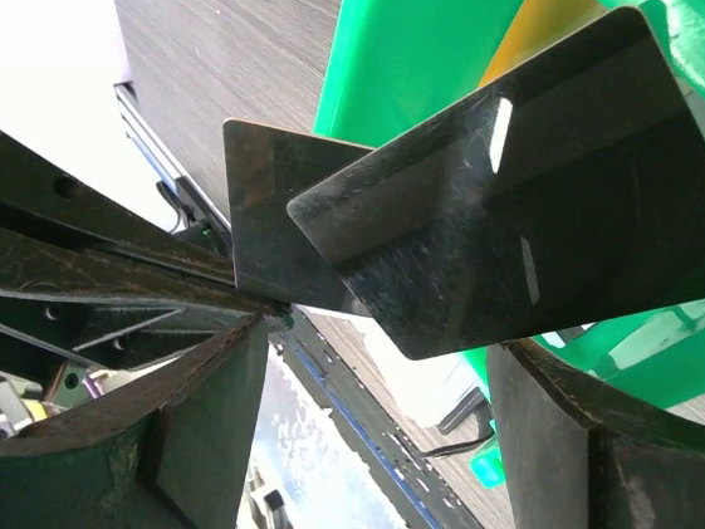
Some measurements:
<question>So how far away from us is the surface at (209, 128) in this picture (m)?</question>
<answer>0.498 meters</answer>
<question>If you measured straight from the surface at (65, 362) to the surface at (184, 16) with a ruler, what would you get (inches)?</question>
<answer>13.3 inches</answer>
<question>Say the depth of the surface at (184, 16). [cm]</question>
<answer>44.5 centimeters</answer>
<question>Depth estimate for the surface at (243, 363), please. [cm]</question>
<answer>12.7 centimeters</answer>
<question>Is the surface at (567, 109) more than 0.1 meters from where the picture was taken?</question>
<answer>Nope</answer>
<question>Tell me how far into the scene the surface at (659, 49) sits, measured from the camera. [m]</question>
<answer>0.072 meters</answer>
